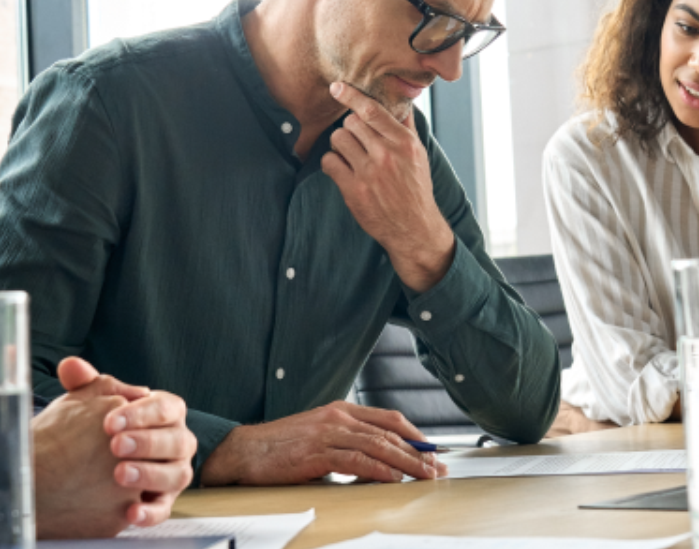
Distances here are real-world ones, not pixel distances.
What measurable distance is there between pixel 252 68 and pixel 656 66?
1.14 m

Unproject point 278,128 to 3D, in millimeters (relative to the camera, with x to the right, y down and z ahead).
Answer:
(-101, -208, 1814)

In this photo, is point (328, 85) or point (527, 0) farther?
point (527, 0)

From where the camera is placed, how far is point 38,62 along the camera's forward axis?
9.85ft

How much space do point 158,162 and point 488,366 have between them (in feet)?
1.69

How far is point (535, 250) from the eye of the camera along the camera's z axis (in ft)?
14.2

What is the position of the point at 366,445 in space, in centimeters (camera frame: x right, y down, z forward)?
(2, 18, 135)

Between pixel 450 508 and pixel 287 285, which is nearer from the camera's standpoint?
pixel 450 508

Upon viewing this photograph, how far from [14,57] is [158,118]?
1524 millimetres

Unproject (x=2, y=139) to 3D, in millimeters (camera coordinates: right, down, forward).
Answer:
(-873, -339, 3186)

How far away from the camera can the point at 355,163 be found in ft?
5.69

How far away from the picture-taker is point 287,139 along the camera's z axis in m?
1.82

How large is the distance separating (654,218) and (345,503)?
1438 millimetres

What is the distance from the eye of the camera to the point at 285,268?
1.76 metres

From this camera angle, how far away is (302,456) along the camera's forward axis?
4.41ft

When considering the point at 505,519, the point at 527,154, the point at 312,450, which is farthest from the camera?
the point at 527,154

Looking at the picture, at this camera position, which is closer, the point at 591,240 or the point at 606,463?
the point at 606,463

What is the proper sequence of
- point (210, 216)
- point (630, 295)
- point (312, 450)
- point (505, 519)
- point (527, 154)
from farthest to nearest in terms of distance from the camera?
1. point (527, 154)
2. point (630, 295)
3. point (210, 216)
4. point (312, 450)
5. point (505, 519)

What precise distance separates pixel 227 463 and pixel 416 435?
204 mm

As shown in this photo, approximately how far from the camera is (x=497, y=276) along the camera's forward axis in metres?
1.93

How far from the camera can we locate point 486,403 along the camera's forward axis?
5.65 feet

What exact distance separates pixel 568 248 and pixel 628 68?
0.44 m

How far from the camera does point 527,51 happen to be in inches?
171
